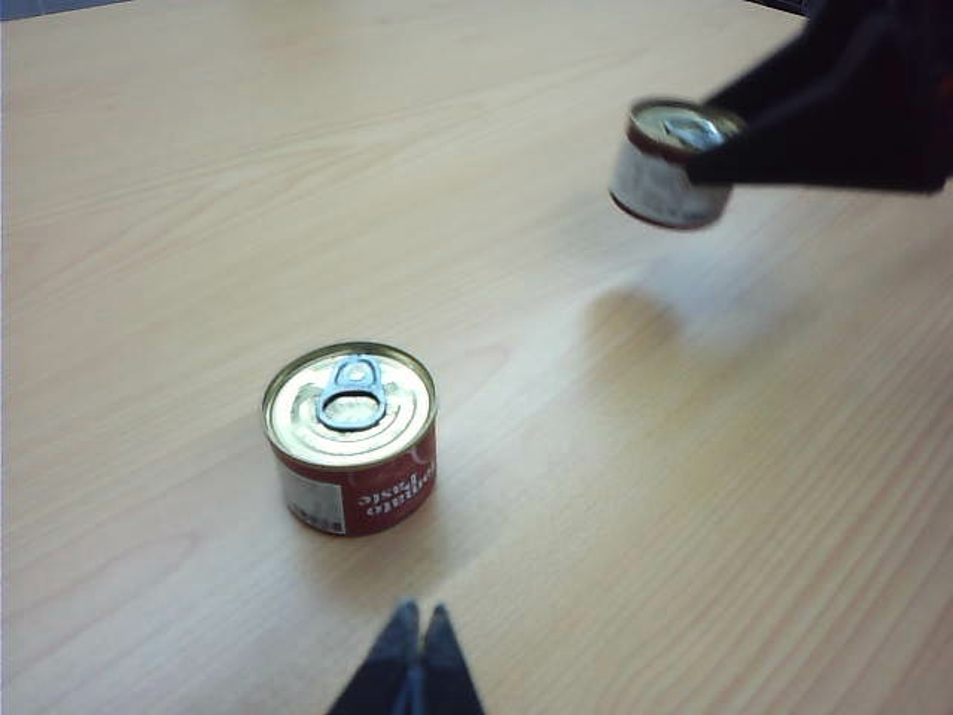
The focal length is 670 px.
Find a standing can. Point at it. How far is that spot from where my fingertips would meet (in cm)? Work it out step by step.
Where the fingertips would meet: at (423, 630), depth ≈ 9.5 cm
Standing can: at (355, 438), depth ≈ 20.3 cm
Ahead = object depth − fingertip depth = 20.3 − 9.5 = 10.8 cm
Right of the fingertips ≈ -3.1 cm
Down from the fingertips ≈ -1.4 cm
Total distance = √(ahead² + right² + down²) = √(10.8² + (-3.1)² + (-1.4)²) = 11.3 cm
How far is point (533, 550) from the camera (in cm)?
22.0
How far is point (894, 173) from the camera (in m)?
0.24
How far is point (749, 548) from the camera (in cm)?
22.3
